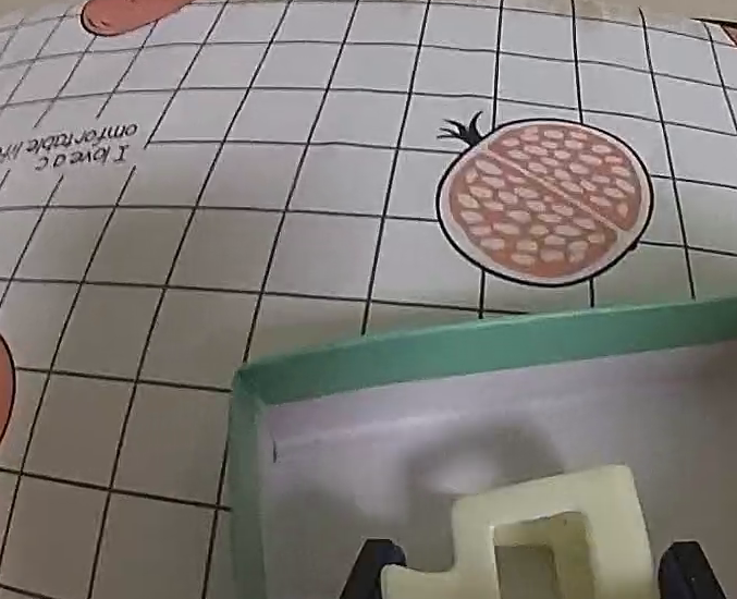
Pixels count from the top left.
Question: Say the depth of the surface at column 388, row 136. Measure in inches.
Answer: I'd estimate 8.3 inches.

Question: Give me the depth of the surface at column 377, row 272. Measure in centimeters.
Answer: 18.0 centimeters.

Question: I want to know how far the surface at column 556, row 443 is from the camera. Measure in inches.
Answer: Close to 5.6 inches.

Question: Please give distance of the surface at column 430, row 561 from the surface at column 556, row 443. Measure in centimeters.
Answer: roughly 3.9 centimeters

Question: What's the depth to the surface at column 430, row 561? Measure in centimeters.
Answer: Somewhere near 13.1 centimeters.

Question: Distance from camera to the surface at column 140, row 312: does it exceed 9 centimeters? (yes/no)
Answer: Yes

